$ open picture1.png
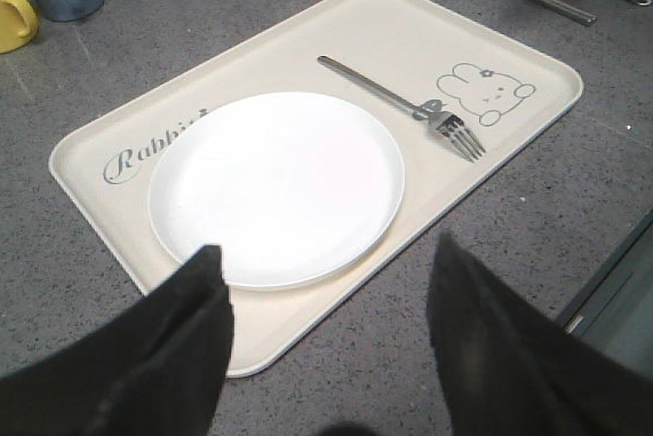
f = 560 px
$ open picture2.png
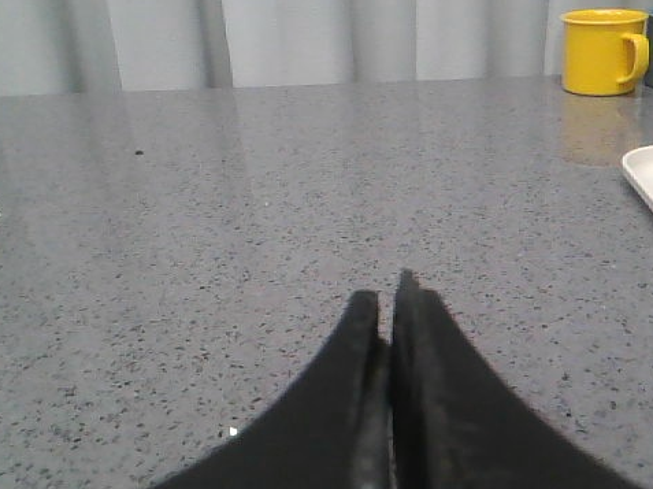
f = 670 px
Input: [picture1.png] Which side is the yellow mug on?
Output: left
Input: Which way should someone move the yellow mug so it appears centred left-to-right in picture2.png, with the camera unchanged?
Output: left
